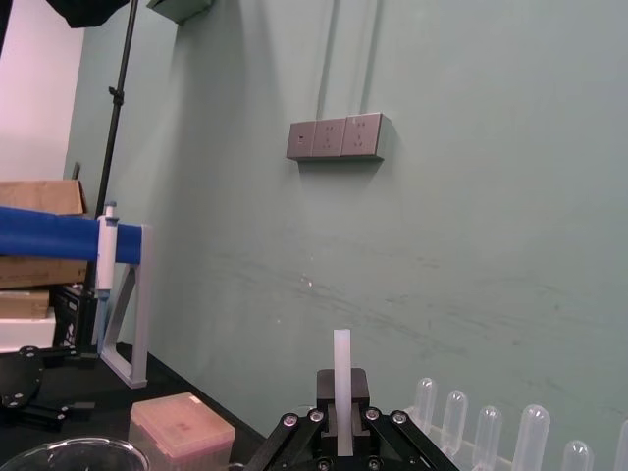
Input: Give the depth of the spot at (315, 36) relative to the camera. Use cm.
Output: That's 98.0cm.
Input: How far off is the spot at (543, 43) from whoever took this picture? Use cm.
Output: Estimated at 62.1cm.
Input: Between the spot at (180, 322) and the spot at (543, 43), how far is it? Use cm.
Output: Roughly 121.0cm.
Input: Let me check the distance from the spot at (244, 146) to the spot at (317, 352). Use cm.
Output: It comes to 62.7cm.
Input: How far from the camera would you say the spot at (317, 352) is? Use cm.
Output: About 87.5cm from the camera.
